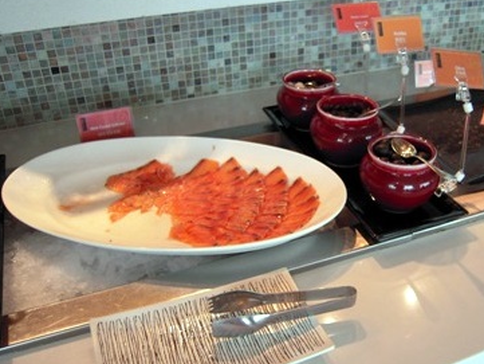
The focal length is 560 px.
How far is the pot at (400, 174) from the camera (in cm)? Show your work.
Edges: (359, 177), (440, 177)
Real size ≈ 15.2 cm
Apparent size = 440 - 359 = 81 px
Depth = focal length * real size / apparent size = 560 * 15.2 / 81 = 105.1 cm
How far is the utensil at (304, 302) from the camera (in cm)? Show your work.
Edges: (210, 319), (356, 292)
Real size ≈ 22.0 cm
Apparent size = sqrt((356 - 210)^2 + (319 - 292)^2) = 148 px
Depth = focal length * real size / apparent size = 560 * 22.0 / 148 = 83.2 cm
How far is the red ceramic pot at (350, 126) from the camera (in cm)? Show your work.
Edges: (309, 130), (382, 130)
Real size ≈ 15.5 cm
Apparent size = 382 - 309 = 73 px
Depth = focal length * real size / apparent size = 560 * 15.5 / 73 = 118.9 cm
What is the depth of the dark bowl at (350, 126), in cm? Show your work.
Edges: (309, 130), (382, 130)
Real size ≈ 15.5 cm
Apparent size = 382 - 309 = 73 px
Depth = focal length * real size / apparent size = 560 * 15.5 / 73 = 118.9 cm
